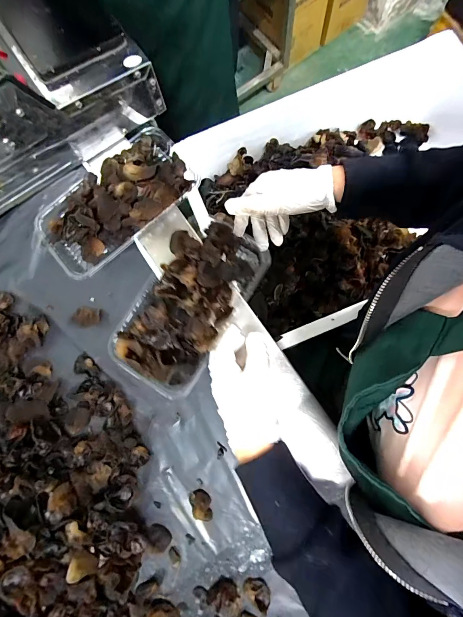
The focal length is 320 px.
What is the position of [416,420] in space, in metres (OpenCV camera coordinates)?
(0.138, 0.084, 0.242)

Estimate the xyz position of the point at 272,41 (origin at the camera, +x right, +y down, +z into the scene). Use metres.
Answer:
(0.166, -1.096, 1.322)

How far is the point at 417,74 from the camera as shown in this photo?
60.5cm

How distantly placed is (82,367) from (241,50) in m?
1.494

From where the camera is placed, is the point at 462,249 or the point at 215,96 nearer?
the point at 462,249

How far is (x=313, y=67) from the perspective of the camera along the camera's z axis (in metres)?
1.399

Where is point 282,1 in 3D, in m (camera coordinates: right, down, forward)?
(0.178, -1.070, 1.125)

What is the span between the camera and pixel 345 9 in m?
1.374

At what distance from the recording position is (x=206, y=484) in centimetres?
41.5

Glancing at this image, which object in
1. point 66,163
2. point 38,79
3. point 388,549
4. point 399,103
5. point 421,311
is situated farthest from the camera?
point 399,103

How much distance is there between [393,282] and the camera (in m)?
0.252

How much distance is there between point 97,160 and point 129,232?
0.142m

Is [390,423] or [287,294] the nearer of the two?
[390,423]

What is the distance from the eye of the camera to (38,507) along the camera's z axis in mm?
389

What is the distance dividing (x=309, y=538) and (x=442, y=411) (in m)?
0.158

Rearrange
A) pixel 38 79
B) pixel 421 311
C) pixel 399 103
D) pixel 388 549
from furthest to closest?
pixel 399 103 → pixel 38 79 → pixel 421 311 → pixel 388 549

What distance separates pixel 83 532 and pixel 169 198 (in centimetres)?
44.6

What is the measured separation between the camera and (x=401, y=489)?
242mm

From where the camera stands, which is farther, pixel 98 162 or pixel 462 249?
pixel 98 162

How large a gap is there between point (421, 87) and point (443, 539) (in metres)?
0.751

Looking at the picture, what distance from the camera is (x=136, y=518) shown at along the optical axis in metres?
0.407

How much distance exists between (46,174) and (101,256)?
0.153m

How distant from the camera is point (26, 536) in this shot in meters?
0.365
